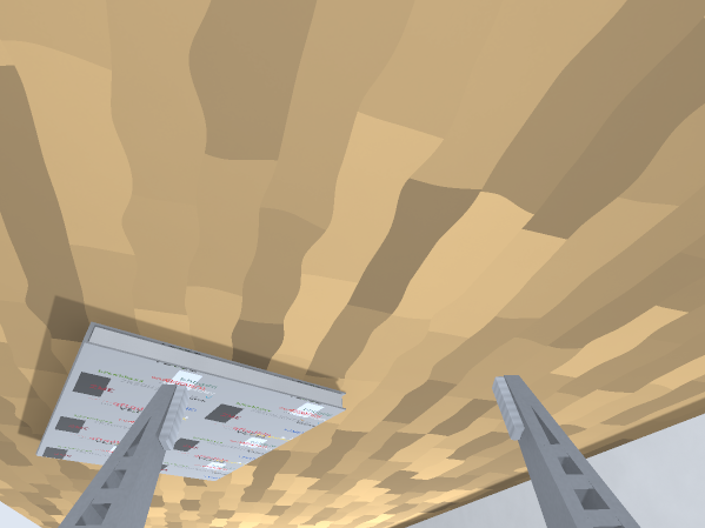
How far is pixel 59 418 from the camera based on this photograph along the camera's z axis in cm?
26.7

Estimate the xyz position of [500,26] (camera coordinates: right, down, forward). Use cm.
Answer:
(3.6, -5.8, 10.4)

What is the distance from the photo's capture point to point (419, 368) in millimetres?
245

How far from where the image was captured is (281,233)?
157mm

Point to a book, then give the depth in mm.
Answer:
(214,416), 269 mm

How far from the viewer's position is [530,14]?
0.102 metres

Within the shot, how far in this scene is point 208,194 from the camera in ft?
0.466

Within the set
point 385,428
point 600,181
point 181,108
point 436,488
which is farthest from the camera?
point 436,488

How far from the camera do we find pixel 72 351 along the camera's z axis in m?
0.223

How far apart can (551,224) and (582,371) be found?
0.137 m

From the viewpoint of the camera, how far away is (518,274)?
0.178 m

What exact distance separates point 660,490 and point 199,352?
525 mm

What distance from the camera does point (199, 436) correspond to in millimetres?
298

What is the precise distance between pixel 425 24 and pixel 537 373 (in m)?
0.214

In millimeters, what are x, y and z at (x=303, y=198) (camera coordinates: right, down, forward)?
(-17, -23, 144)

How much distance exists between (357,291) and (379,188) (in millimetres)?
58

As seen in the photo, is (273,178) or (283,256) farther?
(283,256)

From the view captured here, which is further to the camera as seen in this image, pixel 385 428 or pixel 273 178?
pixel 385 428
